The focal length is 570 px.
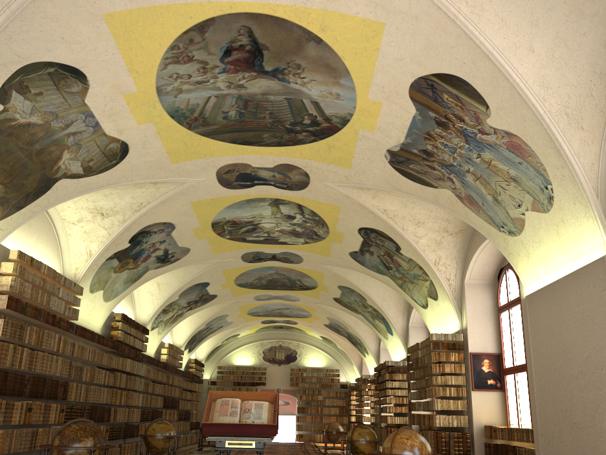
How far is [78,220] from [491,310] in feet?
37.8

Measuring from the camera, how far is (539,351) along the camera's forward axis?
10.8 metres

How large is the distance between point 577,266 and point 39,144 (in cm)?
979

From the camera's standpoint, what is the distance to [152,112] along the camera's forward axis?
11362 millimetres

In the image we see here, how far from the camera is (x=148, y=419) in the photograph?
76.9 ft

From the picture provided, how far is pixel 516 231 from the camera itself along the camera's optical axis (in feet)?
36.4

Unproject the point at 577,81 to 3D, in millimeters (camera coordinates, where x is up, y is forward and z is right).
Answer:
(2104, 8315, 3954)

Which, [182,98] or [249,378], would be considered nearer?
[182,98]

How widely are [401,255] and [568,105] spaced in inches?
360

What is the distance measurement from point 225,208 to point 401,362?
1057 cm

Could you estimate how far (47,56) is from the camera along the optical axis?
8.98m

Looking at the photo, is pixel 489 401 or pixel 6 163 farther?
pixel 489 401

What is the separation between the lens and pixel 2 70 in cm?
879

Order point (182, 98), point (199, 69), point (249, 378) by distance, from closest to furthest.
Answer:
1. point (199, 69)
2. point (182, 98)
3. point (249, 378)

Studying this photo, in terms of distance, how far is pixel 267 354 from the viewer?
40.5 m

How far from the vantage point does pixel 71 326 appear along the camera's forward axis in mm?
15033

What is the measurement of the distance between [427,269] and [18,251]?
414 inches

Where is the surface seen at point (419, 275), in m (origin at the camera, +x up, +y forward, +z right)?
(-1.43, 17.26, 3.52)

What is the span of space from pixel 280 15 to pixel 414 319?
16.8 m

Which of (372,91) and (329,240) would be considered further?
(329,240)

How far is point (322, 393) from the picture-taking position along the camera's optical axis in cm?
3894

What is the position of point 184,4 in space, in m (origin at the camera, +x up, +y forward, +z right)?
(3.36, 8.71, -1.78)

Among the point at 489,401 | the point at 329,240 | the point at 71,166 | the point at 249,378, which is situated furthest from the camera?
the point at 249,378
